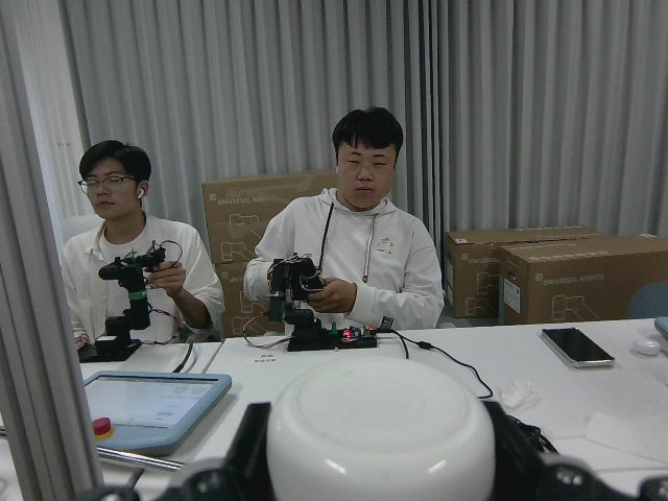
What is the distance between the camera and the point at x=549, y=147?
=> 3.2 m
please estimate depth for the point at x=304, y=142
=> 3.2 m
Depth comparison between the point at x=567, y=307 and the point at x=432, y=207: which is farther?
=> The point at x=432, y=207
Depth-wise, which is further back, the point at x=239, y=387 or the point at x=412, y=105?
=> The point at x=412, y=105
